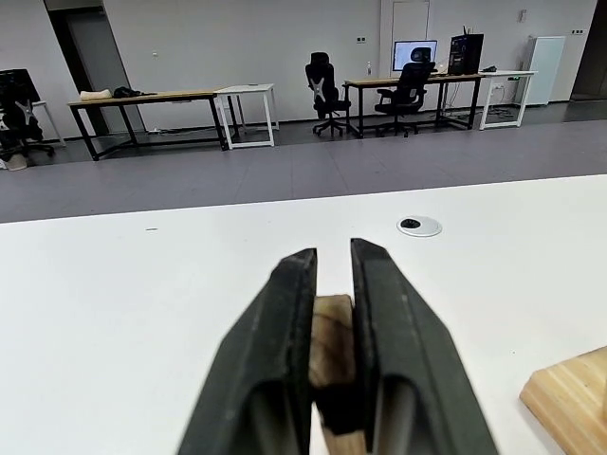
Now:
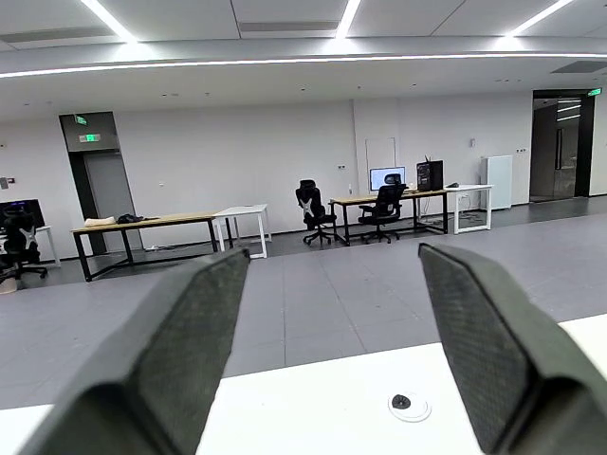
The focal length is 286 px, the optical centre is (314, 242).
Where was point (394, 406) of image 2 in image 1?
[403, 226]
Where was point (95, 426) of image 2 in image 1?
on the gripper
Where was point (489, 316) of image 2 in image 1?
on the gripper
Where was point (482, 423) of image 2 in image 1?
on the gripper
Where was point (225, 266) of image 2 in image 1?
on the gripper
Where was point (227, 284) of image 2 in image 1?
on the gripper
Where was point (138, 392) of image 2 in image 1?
on the gripper
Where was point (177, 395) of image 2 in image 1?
on the gripper
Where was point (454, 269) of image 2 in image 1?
on the gripper
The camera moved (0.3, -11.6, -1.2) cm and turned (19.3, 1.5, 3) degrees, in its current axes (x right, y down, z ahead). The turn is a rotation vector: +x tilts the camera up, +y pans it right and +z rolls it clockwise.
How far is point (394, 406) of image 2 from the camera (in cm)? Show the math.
In image 1: (403, 226)
Lens distortion: small
Corrected for the turn = (403, 226) rotated by (-19.3, -1.5, -3) degrees = (399, 320)
Disparity in y = 320 - 406 = -86 px
Pixels from centre = 320 - 242 = 78 px
Depth = (focal length × move down - pixels from centre × move ahead) / disparity = (286 × (-11.6) - 78 × (-1.2)) / (-86) = (-3317.6 - (-93.6)) / (-86) = -3224 / (-86) = 37.5 cm
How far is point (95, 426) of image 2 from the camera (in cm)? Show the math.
In image 1: it moves with the camera, so can't triangulate
Depth by eye ≈ 5.0 cm
